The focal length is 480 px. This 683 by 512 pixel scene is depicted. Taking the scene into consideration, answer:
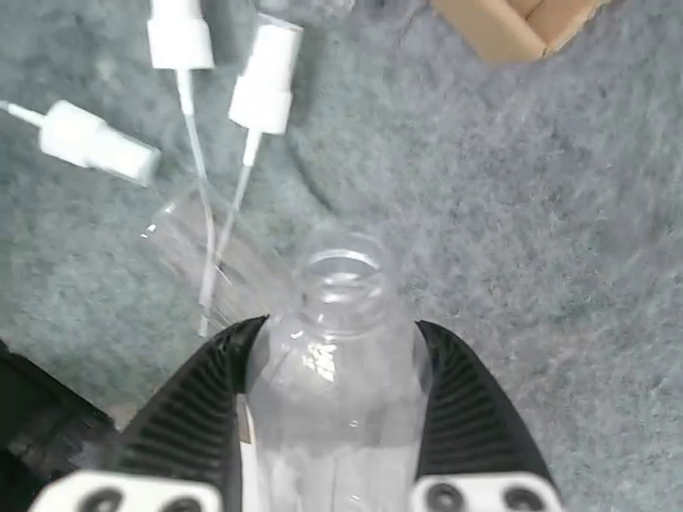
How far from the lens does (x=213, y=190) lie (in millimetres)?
223

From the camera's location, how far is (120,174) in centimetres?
20.9

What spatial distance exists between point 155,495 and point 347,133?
0.17 metres

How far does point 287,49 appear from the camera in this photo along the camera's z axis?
0.20 meters

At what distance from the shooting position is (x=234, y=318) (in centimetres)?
24.2

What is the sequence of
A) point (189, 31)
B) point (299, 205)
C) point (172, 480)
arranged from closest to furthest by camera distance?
point (172, 480) < point (189, 31) < point (299, 205)

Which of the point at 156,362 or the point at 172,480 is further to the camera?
the point at 156,362

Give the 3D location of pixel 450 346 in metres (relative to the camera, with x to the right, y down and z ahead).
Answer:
(0.024, 0.022, 0.117)

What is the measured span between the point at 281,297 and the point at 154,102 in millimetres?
105

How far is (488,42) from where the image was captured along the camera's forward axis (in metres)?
0.19

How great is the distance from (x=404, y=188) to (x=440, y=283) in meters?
0.05

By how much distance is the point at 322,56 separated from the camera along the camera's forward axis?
209 millimetres

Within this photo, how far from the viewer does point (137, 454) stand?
0.08m

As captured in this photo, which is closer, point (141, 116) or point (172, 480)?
point (172, 480)

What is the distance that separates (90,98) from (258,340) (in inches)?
6.25

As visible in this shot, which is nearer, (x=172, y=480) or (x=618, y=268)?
(x=172, y=480)

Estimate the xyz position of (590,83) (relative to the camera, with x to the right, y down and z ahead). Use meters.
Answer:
(0.108, -0.078, 0.218)

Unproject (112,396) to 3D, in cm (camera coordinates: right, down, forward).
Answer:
(-12.5, 7.3, 25.3)

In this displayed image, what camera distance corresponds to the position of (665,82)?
0.724ft

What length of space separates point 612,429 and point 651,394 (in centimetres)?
2.9

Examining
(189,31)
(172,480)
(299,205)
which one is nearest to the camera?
(172,480)

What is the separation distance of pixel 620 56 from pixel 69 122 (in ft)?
0.79

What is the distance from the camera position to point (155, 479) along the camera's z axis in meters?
0.08
